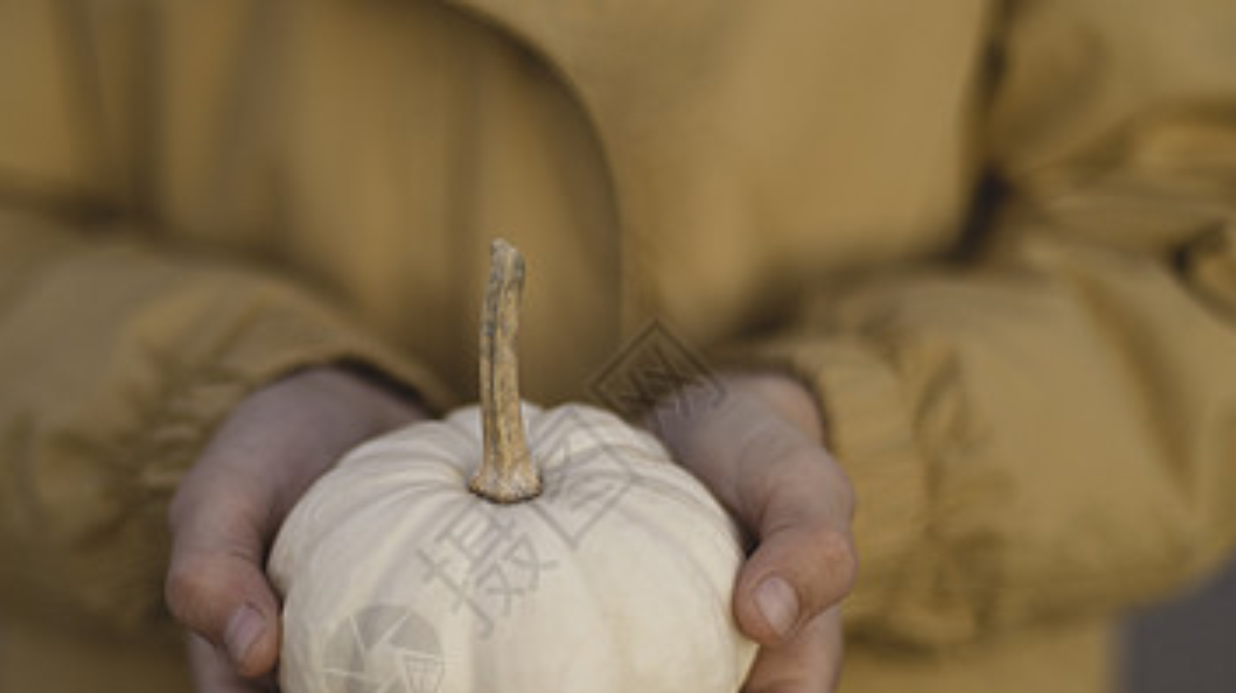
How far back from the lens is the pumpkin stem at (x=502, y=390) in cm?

Around 47.0 cm.

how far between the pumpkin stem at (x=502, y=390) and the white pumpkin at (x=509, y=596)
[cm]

They're about 4.3 cm apart.

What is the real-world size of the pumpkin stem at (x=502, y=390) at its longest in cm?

It's about 5.4 cm long.

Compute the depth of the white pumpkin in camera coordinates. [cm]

Approximately 46.0 cm.

